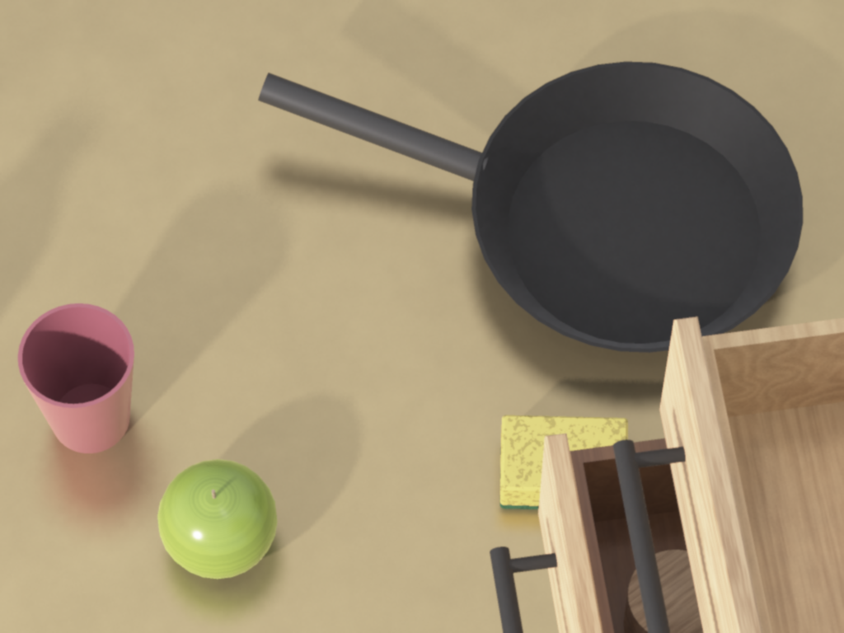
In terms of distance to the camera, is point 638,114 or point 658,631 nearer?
point 658,631

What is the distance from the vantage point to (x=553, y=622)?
212.1 cm

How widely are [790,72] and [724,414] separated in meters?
0.82

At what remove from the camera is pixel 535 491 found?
2.13 metres

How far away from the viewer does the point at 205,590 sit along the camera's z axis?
6.997 feet

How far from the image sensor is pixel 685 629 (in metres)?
1.67

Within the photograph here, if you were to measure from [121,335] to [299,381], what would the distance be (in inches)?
5.93

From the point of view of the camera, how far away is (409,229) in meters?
2.26

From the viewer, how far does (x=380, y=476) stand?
2171 millimetres

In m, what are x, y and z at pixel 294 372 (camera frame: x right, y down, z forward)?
(-0.092, 0.040, 2.208)

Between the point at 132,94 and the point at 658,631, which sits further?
the point at 132,94

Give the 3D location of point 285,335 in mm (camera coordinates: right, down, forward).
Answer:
(-99, 14, 2221)

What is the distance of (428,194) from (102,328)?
0.28 m

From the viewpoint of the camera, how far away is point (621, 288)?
2233 mm

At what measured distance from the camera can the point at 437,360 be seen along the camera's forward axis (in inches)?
87.08

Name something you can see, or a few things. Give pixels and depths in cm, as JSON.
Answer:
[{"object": "pan", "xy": [614, 199], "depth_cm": 226.7}]

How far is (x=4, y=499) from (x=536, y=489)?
0.38 meters
